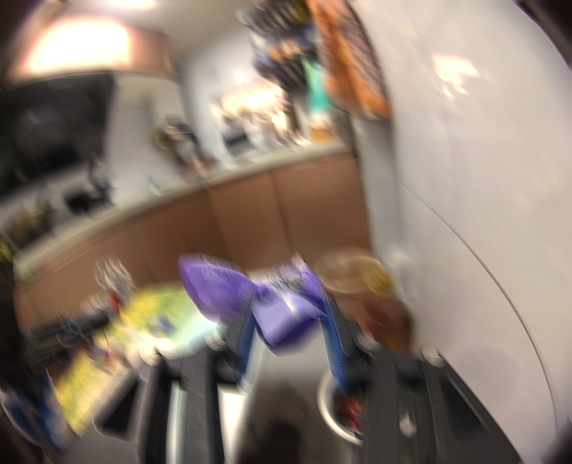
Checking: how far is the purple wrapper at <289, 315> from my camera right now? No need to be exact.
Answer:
86mm.
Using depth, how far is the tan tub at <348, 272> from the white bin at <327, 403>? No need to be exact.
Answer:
675mm.
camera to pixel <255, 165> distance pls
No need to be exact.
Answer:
1134mm.
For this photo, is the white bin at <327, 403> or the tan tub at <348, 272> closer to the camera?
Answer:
The white bin.
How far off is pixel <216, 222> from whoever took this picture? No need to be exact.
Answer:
1353mm.
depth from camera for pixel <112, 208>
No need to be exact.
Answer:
671mm.
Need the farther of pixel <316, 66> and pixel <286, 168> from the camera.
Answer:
Pixel <286, 168>.
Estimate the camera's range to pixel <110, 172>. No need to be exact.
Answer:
764mm.
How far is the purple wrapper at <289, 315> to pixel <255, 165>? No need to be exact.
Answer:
1157mm.
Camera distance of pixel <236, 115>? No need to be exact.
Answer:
1597mm.
